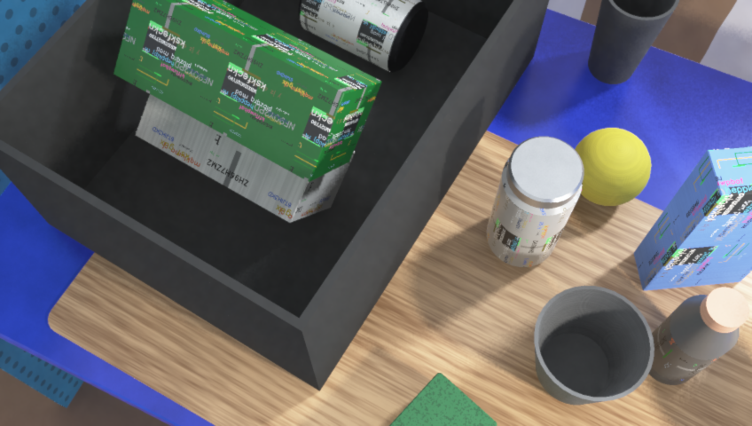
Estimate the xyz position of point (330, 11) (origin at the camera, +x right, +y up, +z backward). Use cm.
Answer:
(-4.4, 19.2, -78.5)

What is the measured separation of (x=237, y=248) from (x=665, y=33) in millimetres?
741

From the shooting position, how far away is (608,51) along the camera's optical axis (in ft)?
2.556

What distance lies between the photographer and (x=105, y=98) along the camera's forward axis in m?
0.734

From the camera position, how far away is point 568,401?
66.6cm

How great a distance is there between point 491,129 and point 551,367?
0.793 feet

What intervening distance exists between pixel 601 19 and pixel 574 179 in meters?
0.211

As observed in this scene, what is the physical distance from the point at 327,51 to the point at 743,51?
2.069 ft

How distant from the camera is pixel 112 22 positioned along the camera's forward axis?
0.692 meters

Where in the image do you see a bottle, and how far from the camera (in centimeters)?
(697, 335), 60.4 centimeters

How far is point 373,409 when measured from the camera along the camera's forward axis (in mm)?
687

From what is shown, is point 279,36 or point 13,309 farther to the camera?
point 13,309

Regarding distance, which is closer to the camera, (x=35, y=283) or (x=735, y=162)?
(x=735, y=162)

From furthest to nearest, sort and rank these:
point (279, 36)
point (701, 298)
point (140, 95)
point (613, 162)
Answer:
point (140, 95) > point (613, 162) > point (279, 36) > point (701, 298)

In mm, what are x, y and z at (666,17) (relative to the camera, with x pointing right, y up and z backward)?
(256, 172, -725)

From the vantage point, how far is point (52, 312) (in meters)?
0.726

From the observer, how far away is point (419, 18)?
79.1 centimetres

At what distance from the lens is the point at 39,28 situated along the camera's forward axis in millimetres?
907
